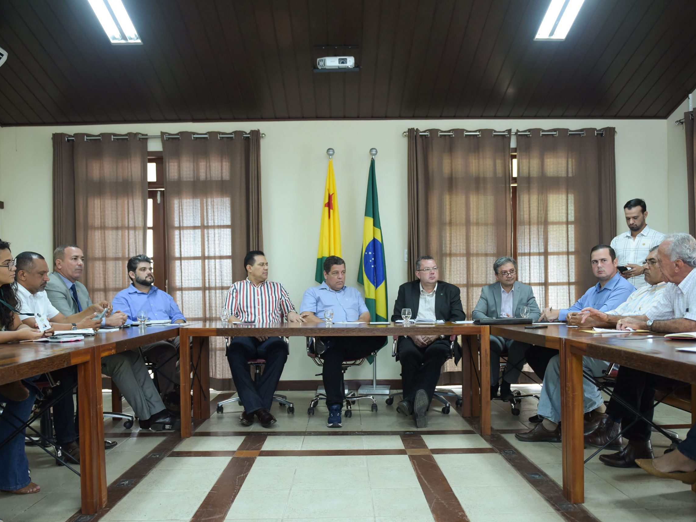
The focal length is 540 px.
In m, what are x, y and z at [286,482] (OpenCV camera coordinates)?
(-0.29, 1.04, 2.53)

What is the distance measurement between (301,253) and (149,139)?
1799 millimetres

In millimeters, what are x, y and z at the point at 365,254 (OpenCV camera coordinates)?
(157, -58, 4905)

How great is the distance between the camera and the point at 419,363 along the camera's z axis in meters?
3.90

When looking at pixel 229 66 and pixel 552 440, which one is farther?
pixel 229 66

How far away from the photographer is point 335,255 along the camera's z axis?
4.94 m

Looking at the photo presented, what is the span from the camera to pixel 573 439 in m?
2.22

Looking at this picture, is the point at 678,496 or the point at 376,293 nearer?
the point at 678,496

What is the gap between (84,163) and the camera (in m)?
4.98

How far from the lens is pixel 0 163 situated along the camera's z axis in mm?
5032

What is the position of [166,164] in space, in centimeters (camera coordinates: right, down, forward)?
(-168, -89, 498)

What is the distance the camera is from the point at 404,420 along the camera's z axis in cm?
374

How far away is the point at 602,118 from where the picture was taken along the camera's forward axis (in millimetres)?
5156

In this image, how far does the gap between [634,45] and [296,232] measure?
3.14 meters

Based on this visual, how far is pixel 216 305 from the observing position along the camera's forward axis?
4.94 metres

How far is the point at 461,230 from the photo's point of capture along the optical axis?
16.4ft

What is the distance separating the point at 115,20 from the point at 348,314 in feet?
9.24

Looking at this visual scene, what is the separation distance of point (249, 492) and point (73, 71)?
12.0 ft

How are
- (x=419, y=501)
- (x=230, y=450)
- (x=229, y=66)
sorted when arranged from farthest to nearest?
(x=229, y=66) → (x=230, y=450) → (x=419, y=501)

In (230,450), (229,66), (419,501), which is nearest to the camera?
(419,501)

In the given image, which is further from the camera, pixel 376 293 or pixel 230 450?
pixel 376 293

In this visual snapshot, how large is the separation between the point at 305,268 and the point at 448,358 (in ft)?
5.30

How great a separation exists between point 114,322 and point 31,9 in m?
2.35
